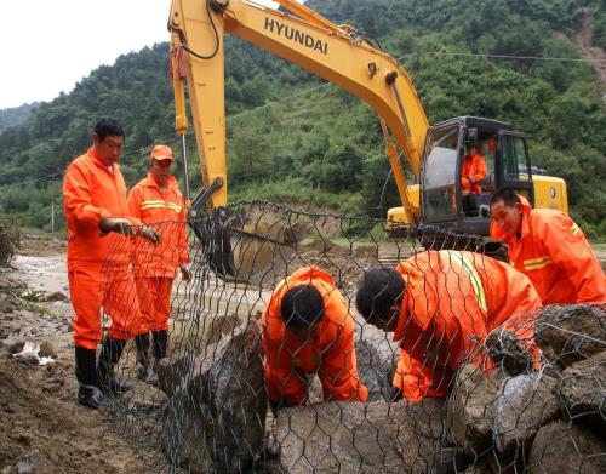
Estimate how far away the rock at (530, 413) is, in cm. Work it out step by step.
Edges: (509, 377), (509, 454)
Actual size ≈ 26.9 cm
Apparent size = 454 - 377 = 77 px
Focal length ≈ 560 px
Depth = focal length · actual size / apparent size = 560 · 26.9 / 77 = 195.6 cm
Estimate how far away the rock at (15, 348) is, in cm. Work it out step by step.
Edges: (7, 349), (25, 343)
Actual size ≈ 14.3 cm
Apparent size = √((25 - 7)² + (349 - 343)²) = 19 px
Depth = focal length · actual size / apparent size = 560 · 14.3 / 19 = 421.5 cm
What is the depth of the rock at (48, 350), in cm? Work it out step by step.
Edges: (38, 352), (56, 352)
Actual size ≈ 14.2 cm
Apparent size = 56 - 38 = 18 px
Depth = focal length · actual size / apparent size = 560 · 14.2 / 18 = 441.8 cm
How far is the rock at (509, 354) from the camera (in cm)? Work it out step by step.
Edges: (493, 331), (526, 372)
Actual size ≈ 21.3 cm
Apparent size = √((526 - 493)² + (372 - 331)²) = 53 px
Depth = focal length · actual size / apparent size = 560 · 21.3 / 53 = 225.1 cm
